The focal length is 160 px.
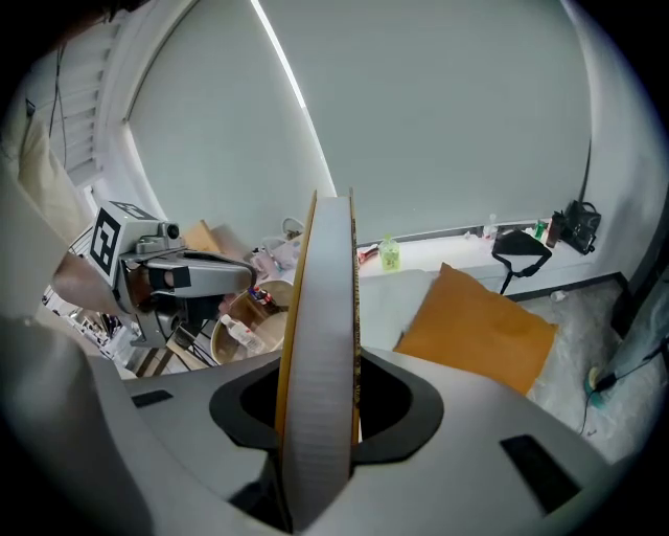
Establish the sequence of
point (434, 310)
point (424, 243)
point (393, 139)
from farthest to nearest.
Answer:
point (424, 243) → point (393, 139) → point (434, 310)

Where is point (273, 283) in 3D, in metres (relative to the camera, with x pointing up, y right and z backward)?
(-0.111, -0.383, -0.966)

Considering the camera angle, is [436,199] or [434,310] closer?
[434,310]

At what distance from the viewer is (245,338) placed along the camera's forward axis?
21.45 inches

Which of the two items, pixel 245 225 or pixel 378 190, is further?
pixel 245 225

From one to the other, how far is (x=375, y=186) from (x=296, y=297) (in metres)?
0.756

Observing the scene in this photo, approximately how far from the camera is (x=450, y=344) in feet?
1.327

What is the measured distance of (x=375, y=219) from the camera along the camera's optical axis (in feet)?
2.595

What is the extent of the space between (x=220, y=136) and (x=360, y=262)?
1144 millimetres

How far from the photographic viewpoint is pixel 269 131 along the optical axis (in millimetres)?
641

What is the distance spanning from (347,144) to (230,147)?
703 millimetres

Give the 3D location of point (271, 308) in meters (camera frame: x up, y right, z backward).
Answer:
(-0.212, -0.310, -0.744)

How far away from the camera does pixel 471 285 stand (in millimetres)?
434

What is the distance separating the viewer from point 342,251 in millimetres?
97

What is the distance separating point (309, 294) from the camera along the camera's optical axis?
8.1 cm

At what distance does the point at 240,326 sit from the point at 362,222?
2.432 feet

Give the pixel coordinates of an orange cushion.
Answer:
(481,326)

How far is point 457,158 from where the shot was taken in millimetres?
506
